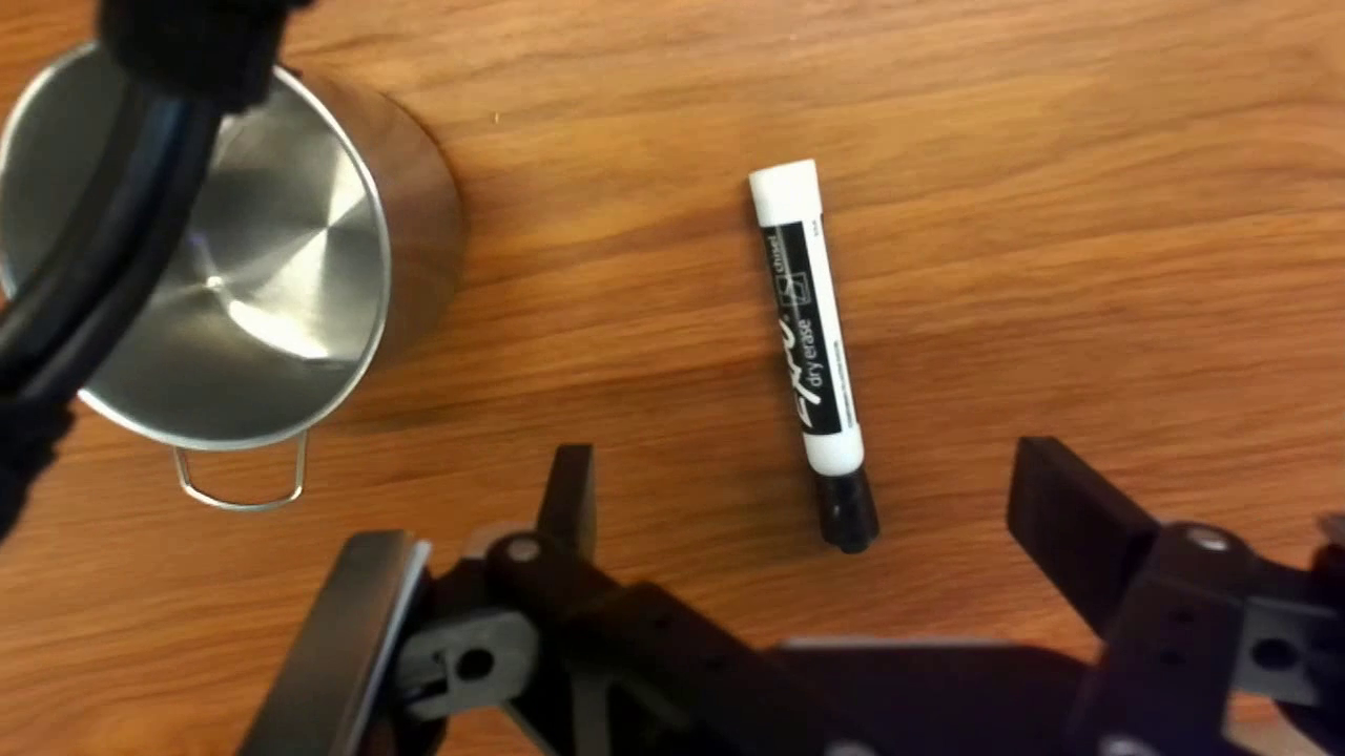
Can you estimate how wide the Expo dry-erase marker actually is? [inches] 0.7
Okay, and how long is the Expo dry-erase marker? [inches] 4.8
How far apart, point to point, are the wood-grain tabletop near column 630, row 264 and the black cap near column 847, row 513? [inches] 4.0
